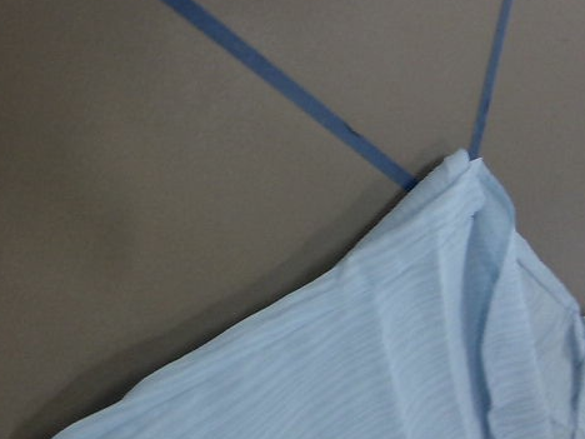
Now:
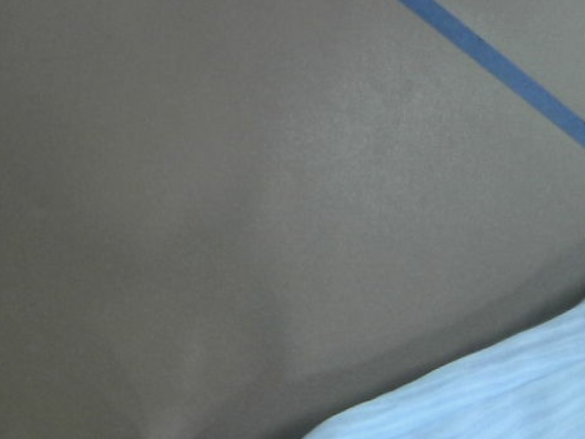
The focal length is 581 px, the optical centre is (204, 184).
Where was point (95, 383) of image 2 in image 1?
out of view
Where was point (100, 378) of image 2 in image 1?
out of view
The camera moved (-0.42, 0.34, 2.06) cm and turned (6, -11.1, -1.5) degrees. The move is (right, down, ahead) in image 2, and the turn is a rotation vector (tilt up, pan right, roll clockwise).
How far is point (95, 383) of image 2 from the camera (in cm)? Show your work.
Same point in image 1: out of view, so can't triangulate
Depth ≈ 15.6 cm
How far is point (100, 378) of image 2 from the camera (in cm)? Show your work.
Same point in image 1: out of view, so can't triangulate
Depth ≈ 15.6 cm
